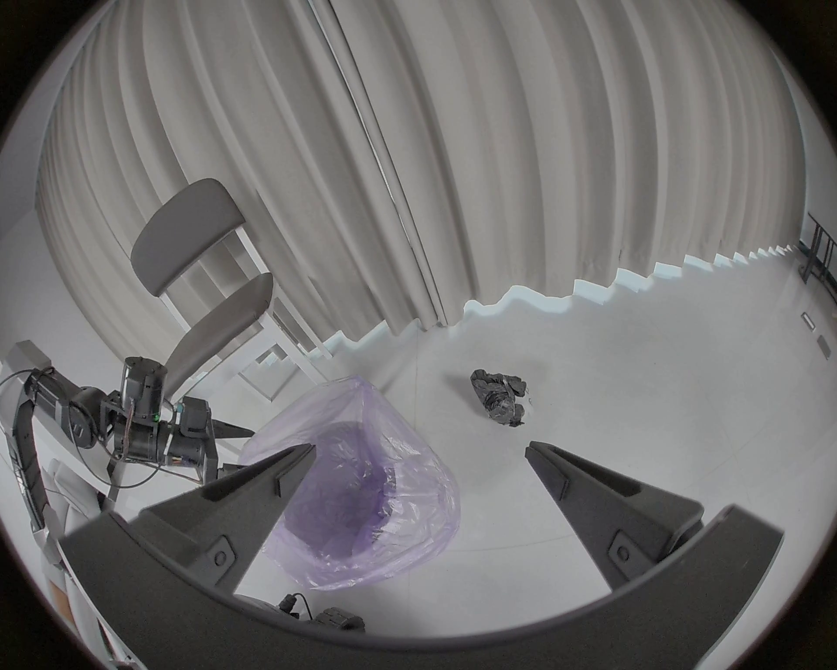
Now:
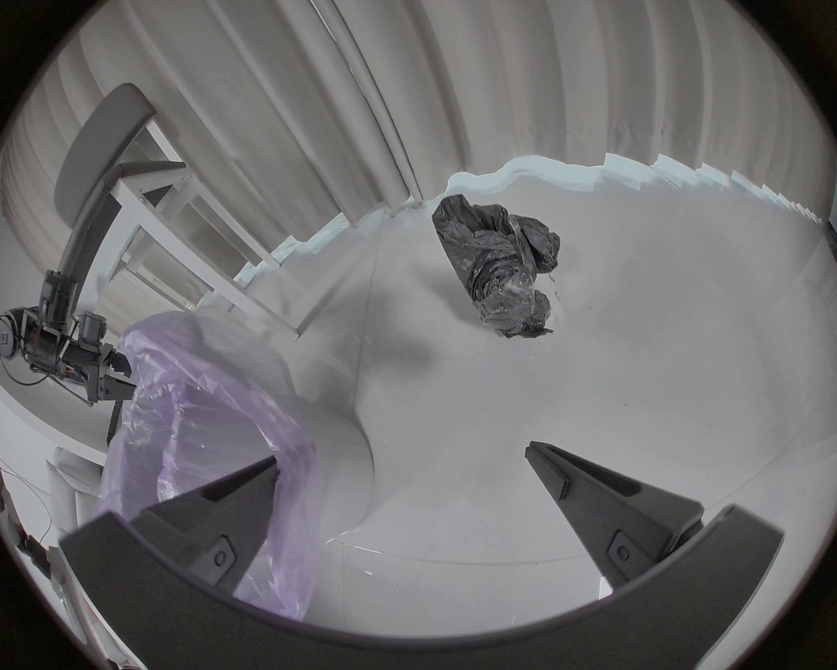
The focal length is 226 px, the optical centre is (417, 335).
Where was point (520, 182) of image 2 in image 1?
[514, 307]
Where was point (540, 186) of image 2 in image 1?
[527, 313]
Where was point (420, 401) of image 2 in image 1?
[455, 461]
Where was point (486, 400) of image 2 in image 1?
[492, 459]
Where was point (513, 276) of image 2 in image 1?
[504, 400]
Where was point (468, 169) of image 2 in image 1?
[477, 299]
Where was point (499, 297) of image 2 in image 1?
[498, 409]
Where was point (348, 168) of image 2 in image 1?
[396, 297]
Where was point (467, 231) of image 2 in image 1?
[485, 383]
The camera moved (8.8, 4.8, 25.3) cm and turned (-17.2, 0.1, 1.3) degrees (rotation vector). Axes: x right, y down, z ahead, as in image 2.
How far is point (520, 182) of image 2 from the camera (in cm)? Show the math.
Same point in image 1: (514, 307)
Lens distortion: too large to triangulate
Depth by eye ≈ 46.1 cm
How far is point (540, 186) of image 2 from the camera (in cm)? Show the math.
Same point in image 1: (527, 313)
Lens distortion: too large to triangulate
Depth by eye ≈ 42.9 cm
